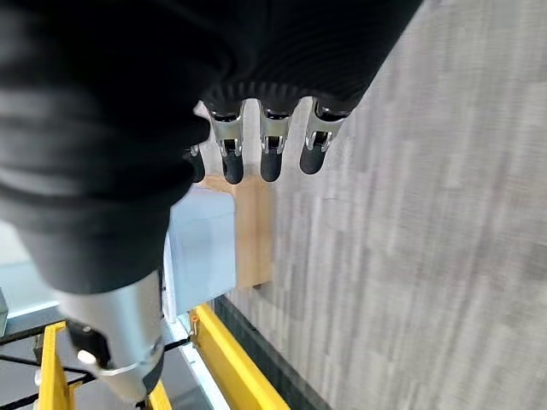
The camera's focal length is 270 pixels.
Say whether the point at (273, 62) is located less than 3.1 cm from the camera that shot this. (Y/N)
N.
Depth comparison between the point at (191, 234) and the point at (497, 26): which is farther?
point at (191, 234)
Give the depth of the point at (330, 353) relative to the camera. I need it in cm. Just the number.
88.2
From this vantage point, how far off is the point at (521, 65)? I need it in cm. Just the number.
40.7
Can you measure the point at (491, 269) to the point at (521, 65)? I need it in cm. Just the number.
34.2
